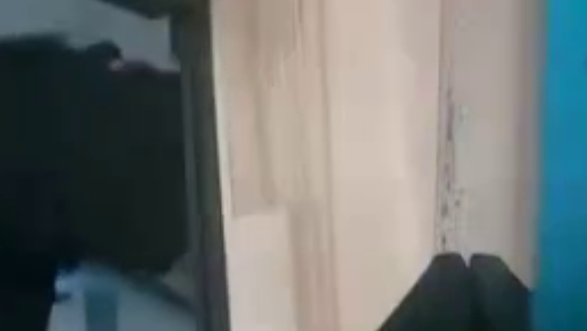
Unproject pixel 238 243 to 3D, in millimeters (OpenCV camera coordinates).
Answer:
(-22, 33, 325)

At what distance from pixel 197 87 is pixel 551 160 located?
302 mm

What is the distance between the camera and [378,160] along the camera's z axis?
28.4cm

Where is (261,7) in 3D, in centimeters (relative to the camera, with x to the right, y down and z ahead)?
(-1.3, -7.0, 33.2)

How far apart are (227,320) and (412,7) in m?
0.152

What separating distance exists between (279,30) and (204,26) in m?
0.046

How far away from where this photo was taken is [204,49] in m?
0.352

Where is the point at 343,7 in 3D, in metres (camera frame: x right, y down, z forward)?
(0.021, -0.065, 0.304)

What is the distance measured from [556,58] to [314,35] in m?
0.258

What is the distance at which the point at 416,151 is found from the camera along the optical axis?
0.274 m

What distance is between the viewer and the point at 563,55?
5.7 centimetres

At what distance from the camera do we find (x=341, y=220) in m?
0.291

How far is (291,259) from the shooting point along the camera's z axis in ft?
1.002

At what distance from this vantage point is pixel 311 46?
0.312 metres

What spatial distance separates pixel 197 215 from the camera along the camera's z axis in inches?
13.44

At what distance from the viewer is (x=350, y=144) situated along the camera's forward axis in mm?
293
